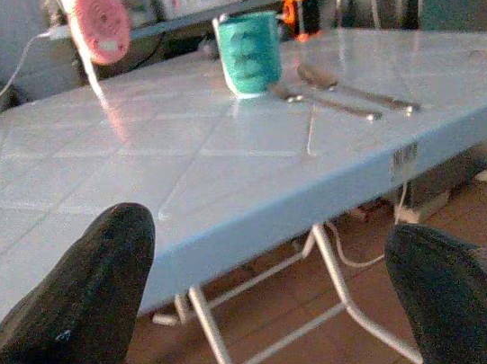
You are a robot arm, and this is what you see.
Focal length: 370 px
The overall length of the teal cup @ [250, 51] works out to 0.111m.
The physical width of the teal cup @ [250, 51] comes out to 0.076m.
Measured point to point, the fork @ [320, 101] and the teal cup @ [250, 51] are 0.110m apart.
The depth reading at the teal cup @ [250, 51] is 0.450m.
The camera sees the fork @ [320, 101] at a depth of 0.421m.
